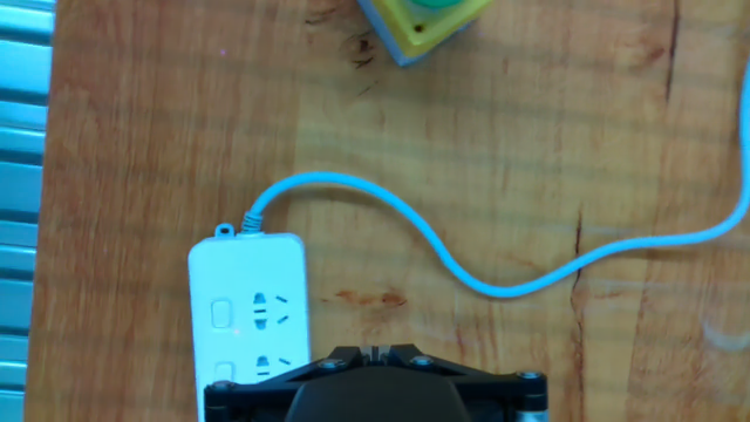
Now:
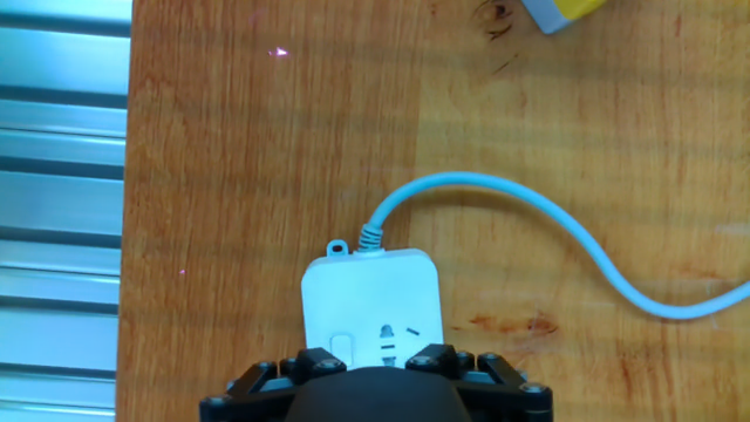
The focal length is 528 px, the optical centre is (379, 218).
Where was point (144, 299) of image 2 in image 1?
[56, 267]
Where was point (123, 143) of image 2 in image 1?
[43, 135]
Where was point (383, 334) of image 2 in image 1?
[256, 301]
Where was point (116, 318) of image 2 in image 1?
[31, 282]
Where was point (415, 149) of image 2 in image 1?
[293, 152]
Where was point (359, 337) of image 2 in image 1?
[236, 302]
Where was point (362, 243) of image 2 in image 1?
[244, 226]
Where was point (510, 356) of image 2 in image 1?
[367, 323]
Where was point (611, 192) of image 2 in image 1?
[450, 194]
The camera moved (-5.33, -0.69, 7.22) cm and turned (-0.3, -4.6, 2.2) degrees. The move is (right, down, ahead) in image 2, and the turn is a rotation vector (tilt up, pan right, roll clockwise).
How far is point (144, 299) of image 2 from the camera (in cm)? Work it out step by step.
Same point in image 1: (56, 267)
Lens distortion: small
With the camera's turn undone = (56, 267) rotated by (0.3, 4.6, -2.2) degrees = (114, 273)
Shift in x = 114 - 144 = -30 px
Pixels from centre = 114 - 379 = -265 px
Depth = (focal length * move right - pixels from centre * move ahead) / shift = (528 * (-5.33) - (-265) * 7.22) / (-30) = (-2814.24 - (-1913.3)) / (-30) = -900.94 / (-30) = 30.0 cm
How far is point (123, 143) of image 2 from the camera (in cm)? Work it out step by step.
Same point in image 1: (43, 135)
Lens distortion: small
With the camera's turn undone = (43, 135) rotated by (0.3, 4.6, -2.2) degrees = (97, 148)
Shift in x = 97 - 123 = -26 px
Pixels from centre = 97 - 379 = -282 px
Depth = (focal length * move right - pixels from centre * move ahead) / shift = (528 * (-5.33) - (-282) * 7.22) / (-26) = (-2814.24 - (-2036.04)) / (-26) = -778.2 / (-26) = 29.9 cm
